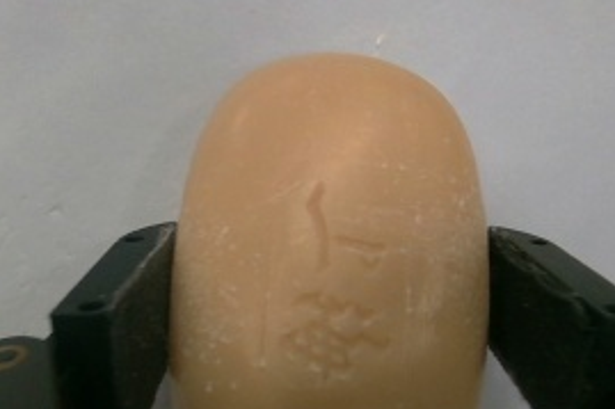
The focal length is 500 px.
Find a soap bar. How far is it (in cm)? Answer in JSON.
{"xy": [330, 270], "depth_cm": 7.5}
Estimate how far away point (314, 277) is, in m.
0.07
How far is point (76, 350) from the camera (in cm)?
6.9
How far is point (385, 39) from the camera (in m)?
0.12
